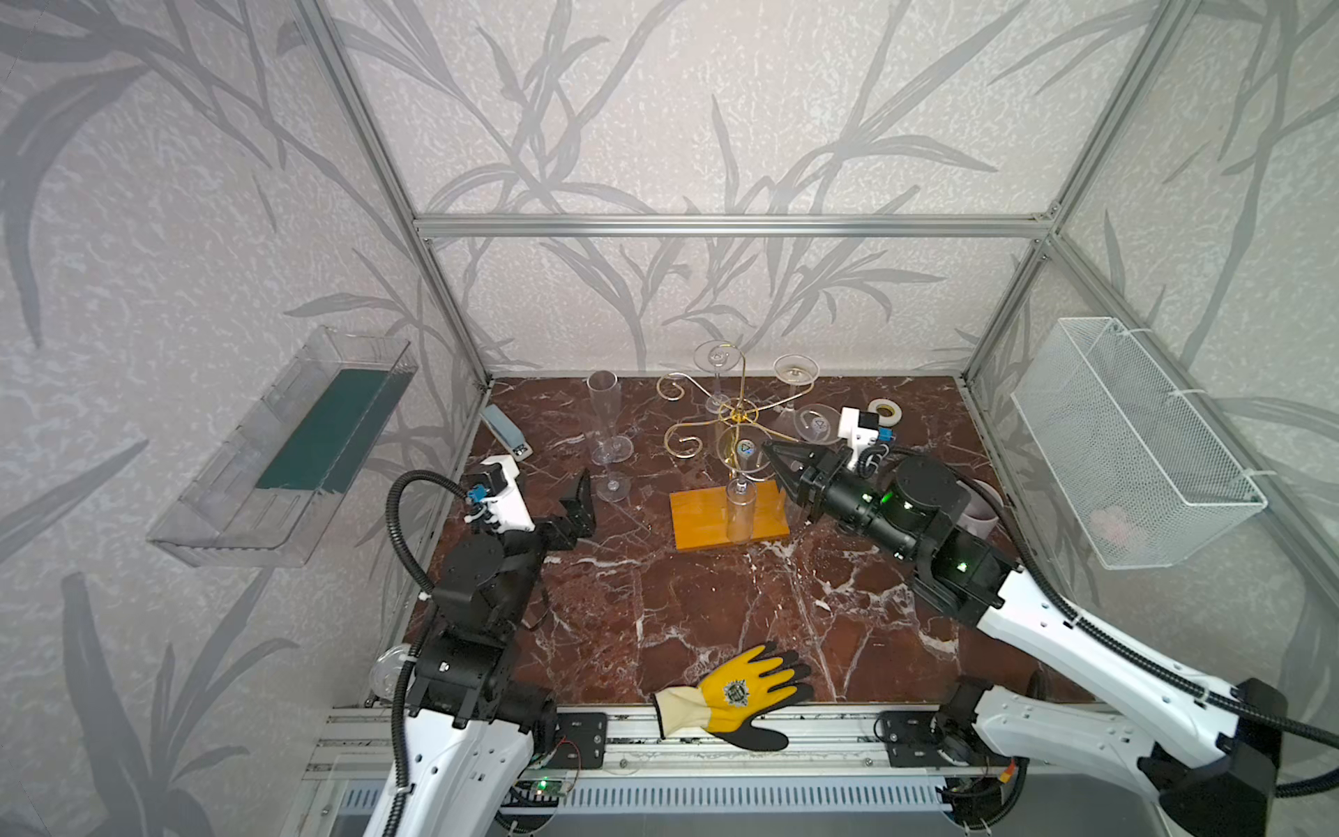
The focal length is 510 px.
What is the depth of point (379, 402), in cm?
69.7
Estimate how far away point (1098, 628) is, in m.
0.455
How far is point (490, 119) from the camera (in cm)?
83.9
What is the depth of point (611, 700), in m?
0.791
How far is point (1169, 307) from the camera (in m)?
0.761
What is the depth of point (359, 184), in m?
0.848
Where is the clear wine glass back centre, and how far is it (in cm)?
(717, 358), 78.8 cm
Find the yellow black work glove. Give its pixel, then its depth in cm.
(766, 679), 79.0 cm
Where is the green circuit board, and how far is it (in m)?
(553, 787), 0.714 m
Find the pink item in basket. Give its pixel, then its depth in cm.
(1105, 522), 75.3 cm
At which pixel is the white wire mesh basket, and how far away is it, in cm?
(1148, 478), 63.7 cm
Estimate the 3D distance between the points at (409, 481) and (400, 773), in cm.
25.4
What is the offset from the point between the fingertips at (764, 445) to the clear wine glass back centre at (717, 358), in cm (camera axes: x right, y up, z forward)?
-5.5, 12.7, 14.5
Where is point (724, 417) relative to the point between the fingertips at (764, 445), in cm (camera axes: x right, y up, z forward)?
-4.6, 3.5, 9.4
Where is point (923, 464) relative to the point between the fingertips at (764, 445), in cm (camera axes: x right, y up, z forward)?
14.1, -1.2, -13.8
